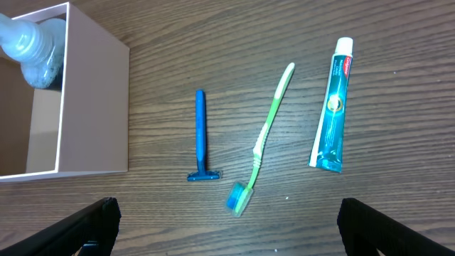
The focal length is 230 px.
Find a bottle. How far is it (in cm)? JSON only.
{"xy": [32, 41], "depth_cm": 22.4}
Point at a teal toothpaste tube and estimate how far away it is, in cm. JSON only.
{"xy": [325, 156], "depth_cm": 24.3}
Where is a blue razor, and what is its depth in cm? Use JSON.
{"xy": [204, 175], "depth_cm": 27.2}
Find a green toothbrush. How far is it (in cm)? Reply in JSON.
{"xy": [240, 194], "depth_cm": 25.7}
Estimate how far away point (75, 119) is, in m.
0.238
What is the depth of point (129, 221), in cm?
29.8
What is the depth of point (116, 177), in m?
0.315
